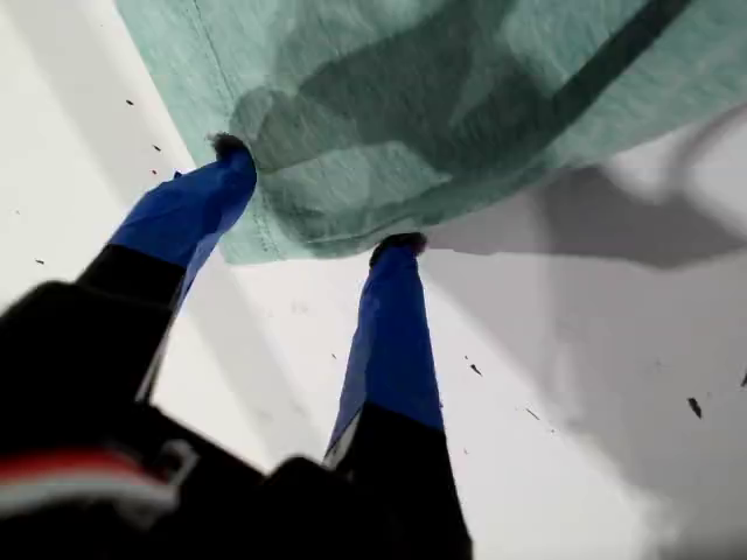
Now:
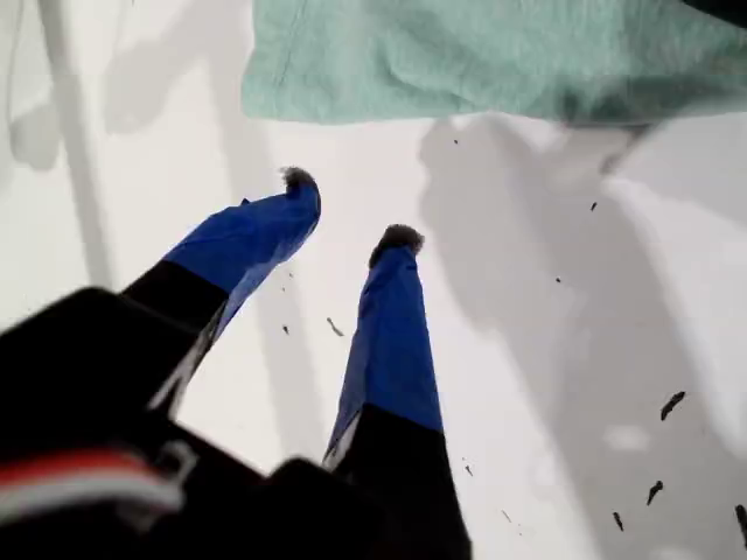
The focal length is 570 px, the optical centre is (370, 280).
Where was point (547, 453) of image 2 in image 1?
[560, 337]
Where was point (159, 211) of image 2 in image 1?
out of view
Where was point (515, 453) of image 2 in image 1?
[509, 342]
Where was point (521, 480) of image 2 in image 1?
[524, 373]
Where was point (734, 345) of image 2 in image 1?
out of view
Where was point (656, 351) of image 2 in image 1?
out of view
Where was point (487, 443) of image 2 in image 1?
[465, 334]
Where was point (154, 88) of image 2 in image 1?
out of view
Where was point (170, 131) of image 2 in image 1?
out of view
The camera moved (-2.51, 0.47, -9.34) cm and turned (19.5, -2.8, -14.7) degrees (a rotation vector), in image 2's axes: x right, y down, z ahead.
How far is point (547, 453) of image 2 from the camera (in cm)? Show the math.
Same point in image 1: (560, 337)
Lens distortion: small
With the camera's turn undone = (560, 337) rotated by (-19.5, 2.8, 14.7) degrees = (565, 609)
Disparity in y = 609 - 453 = 156 px
Pixels from centre = 609 - 280 = 329 px
Depth = (focal length · move down - pixels from centre · move ahead) / disparity = (570 · 0.47 - 329 · (-9.34)) / 156 = (267.9 - (-3072.86)) / 156 = 3340.76 / 156 = 21.4 cm
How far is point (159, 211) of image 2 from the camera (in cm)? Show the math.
Same point in image 1: out of view, so can't triangulate
Depth ≈ 34.5 cm
